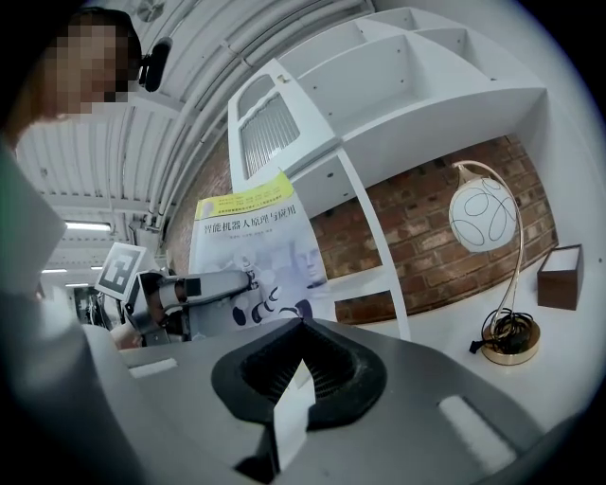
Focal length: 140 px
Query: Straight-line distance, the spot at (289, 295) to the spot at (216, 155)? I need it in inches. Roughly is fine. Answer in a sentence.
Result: The spot at (289, 295) and the spot at (216, 155) sit about 62 in from each other.
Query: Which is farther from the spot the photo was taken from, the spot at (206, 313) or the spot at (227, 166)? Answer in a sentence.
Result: Of the spot at (206, 313) and the spot at (227, 166), the one sitting further away is the spot at (227, 166).
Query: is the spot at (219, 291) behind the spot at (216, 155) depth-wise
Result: no
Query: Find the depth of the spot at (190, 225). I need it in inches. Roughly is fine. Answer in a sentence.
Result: The camera sees the spot at (190, 225) at a depth of 56 in.
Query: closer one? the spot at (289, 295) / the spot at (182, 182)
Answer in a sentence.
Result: Weighing the spot at (289, 295) against the spot at (182, 182) for camera distance, the nearer is the spot at (289, 295).
